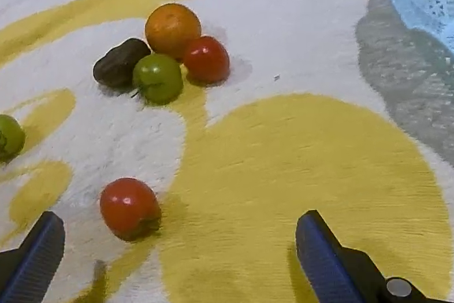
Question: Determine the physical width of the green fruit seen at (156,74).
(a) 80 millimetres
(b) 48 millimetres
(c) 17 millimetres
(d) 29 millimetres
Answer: (d)

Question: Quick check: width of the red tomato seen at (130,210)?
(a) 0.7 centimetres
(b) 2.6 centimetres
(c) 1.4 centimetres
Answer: (b)

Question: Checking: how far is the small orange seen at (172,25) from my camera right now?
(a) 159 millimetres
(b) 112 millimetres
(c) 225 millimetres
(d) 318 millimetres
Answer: (c)

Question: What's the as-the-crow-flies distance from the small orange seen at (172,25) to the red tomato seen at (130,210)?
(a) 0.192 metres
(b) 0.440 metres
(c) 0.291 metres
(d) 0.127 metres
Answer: (d)

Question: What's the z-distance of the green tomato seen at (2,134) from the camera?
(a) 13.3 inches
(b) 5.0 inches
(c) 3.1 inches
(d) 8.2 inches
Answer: (d)

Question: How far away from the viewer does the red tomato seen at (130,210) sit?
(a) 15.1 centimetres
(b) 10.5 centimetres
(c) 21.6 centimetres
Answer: (a)

